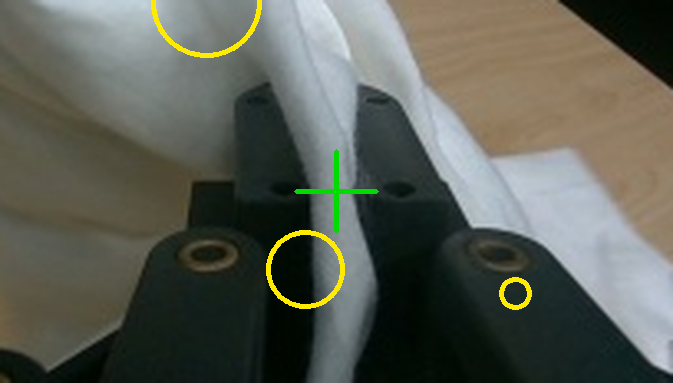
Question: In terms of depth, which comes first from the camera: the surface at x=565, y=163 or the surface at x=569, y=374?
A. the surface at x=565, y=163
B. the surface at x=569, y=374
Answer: B. the surface at x=569, y=374

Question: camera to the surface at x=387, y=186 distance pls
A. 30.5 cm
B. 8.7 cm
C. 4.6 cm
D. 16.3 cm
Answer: B. 8.7 cm

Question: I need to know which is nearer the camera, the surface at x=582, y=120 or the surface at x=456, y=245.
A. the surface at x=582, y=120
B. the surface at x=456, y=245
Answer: B. the surface at x=456, y=245

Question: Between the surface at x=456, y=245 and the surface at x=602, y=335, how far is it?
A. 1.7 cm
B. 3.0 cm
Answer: A. 1.7 cm

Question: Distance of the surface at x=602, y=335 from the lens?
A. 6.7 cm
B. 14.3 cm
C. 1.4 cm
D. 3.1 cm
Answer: A. 6.7 cm

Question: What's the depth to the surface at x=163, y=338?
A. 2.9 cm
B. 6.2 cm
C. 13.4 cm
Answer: B. 6.2 cm

